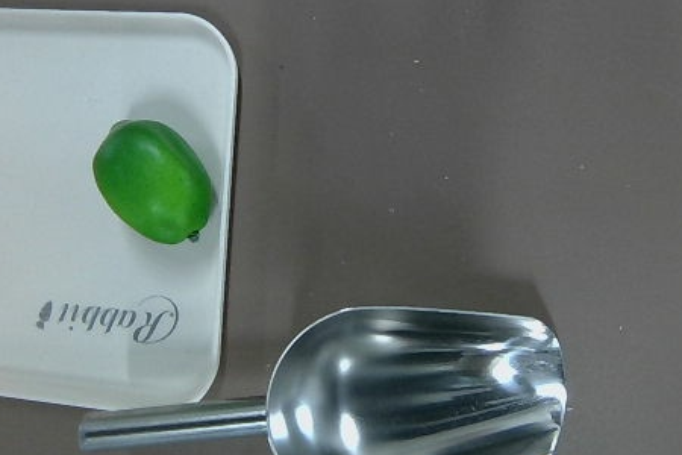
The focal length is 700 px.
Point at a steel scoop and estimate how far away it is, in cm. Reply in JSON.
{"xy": [396, 405], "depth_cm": 35.5}
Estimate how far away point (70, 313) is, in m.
0.403
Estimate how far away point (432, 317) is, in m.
0.353
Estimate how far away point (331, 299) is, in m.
0.379
